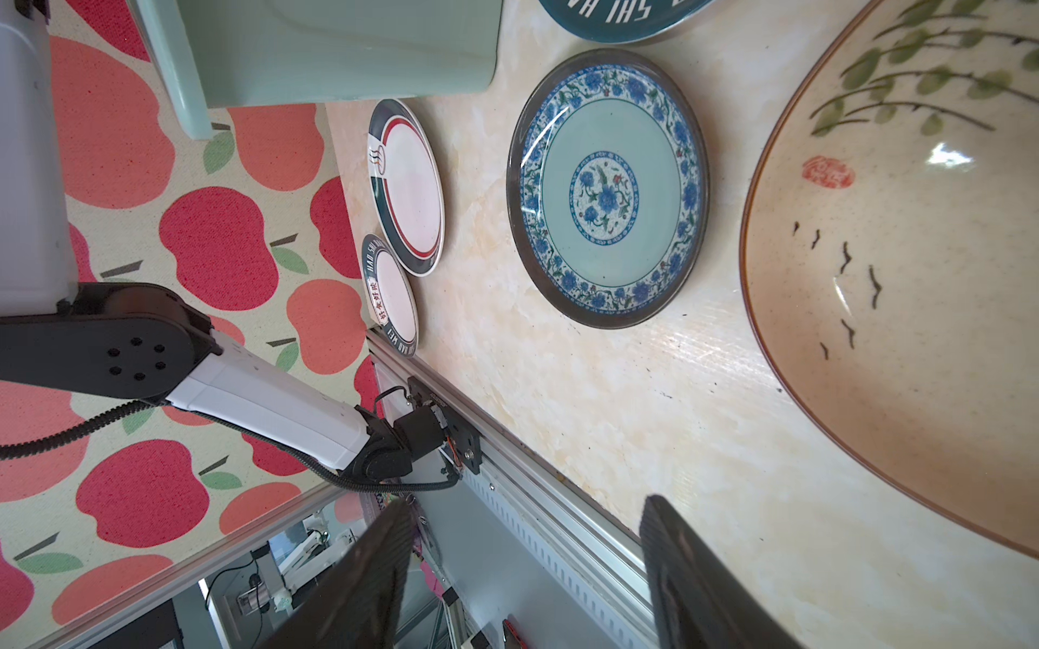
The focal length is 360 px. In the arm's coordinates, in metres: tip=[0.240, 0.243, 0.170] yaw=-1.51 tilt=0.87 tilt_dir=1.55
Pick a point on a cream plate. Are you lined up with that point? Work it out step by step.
Cream plate: at (889, 258)
Spot straight below the gripper: (750, 331)
Offset right in the picture ≈ 0.041 m
Offset up in the picture ≈ 0.047 m
Picture right, in the arm's axes = (cos(yaw), sin(yaw)) = (cos(-1.51), sin(-1.51)) = (0.061, -0.998)
Picture up, in the arm's axes = (-sin(yaw), cos(yaw)) = (0.998, 0.061)
Move = offset right * picture right + offset up * picture up = 0.041 * (0.061, -0.998) + 0.047 * (0.998, 0.061) = (0.049, -0.038) m
Goal = tip + move = (0.240, 0.243) + (0.049, -0.038) = (0.289, 0.205) m
Distance to move = sqrt(0.049^2 + (-0.038)^2) = 0.062 m
Lined up (within 0.02 m)? 0.062 >= 0.02, so no
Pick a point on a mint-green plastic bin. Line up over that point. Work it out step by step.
Mint-green plastic bin: at (236, 52)
Spot straight below the gripper: (750, 331)
Offset right in the picture ≈ -0.185 m
Offset up in the picture ≈ 0.120 m
Picture right, in the arm's axes = (cos(yaw), sin(yaw)) = (cos(-1.51), sin(-1.51)) = (0.061, -0.998)
Picture up, in the arm's axes = (-sin(yaw), cos(yaw)) = (0.998, 0.061)
Move = offset right * picture right + offset up * picture up = -0.185 * (0.061, -0.998) + 0.120 * (0.998, 0.061) = (0.108, 0.192) m
Goal = tip + move = (0.240, 0.243) + (0.108, 0.192) = (0.348, 0.435) m
Distance to move = sqrt(0.108^2 + 0.192^2) = 0.220 m
Already lined up (within 0.02 m)? 0.220 >= 0.02, so no
